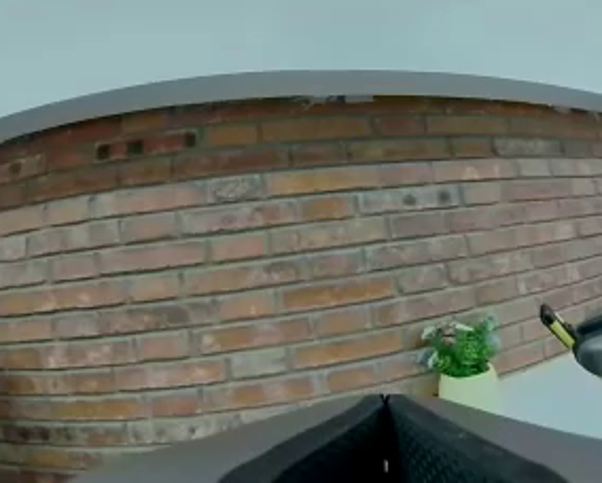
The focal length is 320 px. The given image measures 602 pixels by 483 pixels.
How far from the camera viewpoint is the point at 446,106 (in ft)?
2.297

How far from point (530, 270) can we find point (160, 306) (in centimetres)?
86.1

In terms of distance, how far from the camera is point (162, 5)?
1.794 ft

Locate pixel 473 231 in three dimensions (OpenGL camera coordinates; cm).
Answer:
(40.0, 2.3, -67.1)

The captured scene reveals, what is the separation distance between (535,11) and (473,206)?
0.546 metres

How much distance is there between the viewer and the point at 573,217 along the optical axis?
681mm

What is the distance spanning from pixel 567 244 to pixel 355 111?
67.3 centimetres

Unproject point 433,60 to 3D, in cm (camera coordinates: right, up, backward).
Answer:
(24.9, 36.8, -54.8)

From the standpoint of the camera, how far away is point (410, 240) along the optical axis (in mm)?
667

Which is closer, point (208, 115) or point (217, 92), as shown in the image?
point (217, 92)

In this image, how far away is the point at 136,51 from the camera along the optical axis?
1.769 feet

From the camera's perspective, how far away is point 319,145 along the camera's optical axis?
2.242 feet

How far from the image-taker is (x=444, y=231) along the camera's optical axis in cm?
67.0

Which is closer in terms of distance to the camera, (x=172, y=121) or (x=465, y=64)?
(x=465, y=64)

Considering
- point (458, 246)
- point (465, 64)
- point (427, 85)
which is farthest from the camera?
point (458, 246)

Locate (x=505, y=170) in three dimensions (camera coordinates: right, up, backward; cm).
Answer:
(51.0, 18.6, -68.8)

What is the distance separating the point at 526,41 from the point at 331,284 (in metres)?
0.735

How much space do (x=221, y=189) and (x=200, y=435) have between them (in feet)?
1.674

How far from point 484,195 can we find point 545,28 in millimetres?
477

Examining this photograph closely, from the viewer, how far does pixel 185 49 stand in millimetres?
540

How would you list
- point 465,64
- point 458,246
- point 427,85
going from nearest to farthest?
point 465,64, point 427,85, point 458,246

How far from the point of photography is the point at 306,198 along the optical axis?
2.204 ft
